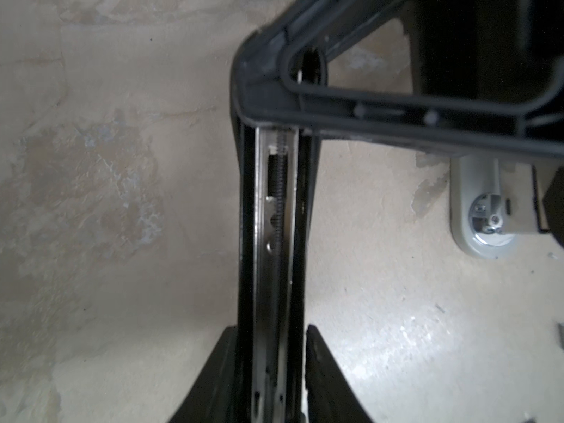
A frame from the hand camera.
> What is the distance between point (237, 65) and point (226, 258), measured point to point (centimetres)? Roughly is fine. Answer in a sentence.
As the crow flies, point (237, 65) to point (226, 258) is 10 centimetres.
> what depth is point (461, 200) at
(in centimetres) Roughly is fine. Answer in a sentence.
The camera's distance to point (461, 200) comes out to 14 centimetres.
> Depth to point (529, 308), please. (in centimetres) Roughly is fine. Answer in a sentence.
From the lens, point (529, 308) is about 15 centimetres away.
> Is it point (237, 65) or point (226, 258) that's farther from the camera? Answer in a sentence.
Of point (237, 65) and point (226, 258), the one farther from the camera is point (226, 258).
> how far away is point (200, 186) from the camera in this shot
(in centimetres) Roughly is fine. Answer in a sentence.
From the lens, point (200, 186) is about 14 centimetres away.
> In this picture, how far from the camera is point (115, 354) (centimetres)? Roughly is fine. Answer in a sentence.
The distance from the camera to point (115, 354) is 13 centimetres.
